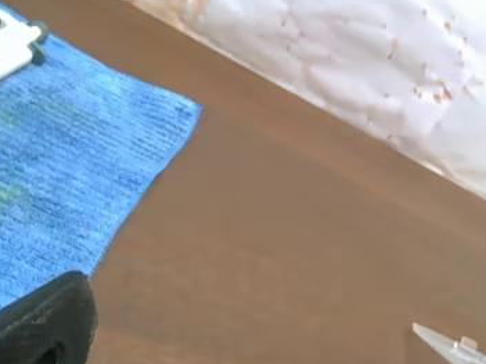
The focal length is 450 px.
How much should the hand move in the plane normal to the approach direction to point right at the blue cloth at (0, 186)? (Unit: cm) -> 18.7 centimeters left and 7.7 centimeters down
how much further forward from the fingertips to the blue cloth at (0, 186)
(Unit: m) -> 0.149 meters
